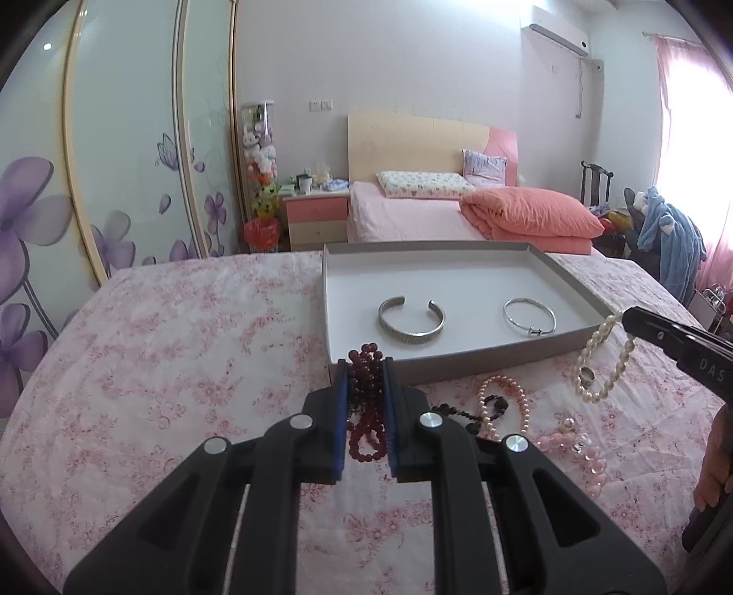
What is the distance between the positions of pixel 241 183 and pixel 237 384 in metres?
2.15

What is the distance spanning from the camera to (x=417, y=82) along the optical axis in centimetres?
168.6

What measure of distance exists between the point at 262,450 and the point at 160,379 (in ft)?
0.73

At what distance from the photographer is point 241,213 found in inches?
79.99

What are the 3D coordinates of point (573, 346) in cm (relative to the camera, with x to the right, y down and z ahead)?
(21.3, 4.9, 22.9)

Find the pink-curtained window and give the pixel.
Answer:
(687, 137)

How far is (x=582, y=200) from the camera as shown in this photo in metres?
1.86

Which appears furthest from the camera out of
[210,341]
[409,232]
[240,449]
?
[409,232]

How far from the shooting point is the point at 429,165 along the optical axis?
2.02m

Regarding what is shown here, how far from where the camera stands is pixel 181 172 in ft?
3.66

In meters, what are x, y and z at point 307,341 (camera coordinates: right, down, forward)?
(-0.054, 0.040, 0.258)

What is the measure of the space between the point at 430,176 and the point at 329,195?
751 mm

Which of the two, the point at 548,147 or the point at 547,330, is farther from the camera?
the point at 548,147

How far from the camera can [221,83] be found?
133.8cm

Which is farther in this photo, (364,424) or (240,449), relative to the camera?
(364,424)

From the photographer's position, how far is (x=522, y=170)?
2143 millimetres

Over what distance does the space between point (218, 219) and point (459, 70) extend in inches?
85.48

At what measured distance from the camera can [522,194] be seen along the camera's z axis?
1177 millimetres
